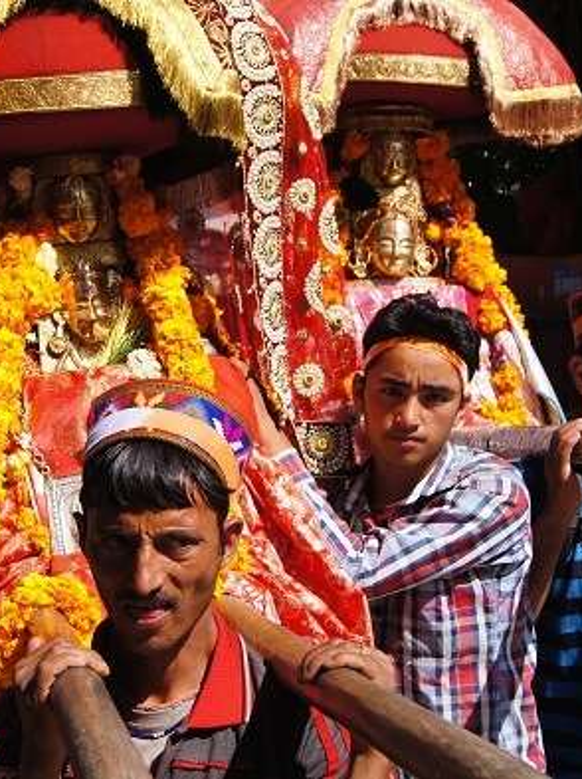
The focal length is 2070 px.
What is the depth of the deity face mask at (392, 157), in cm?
655.9
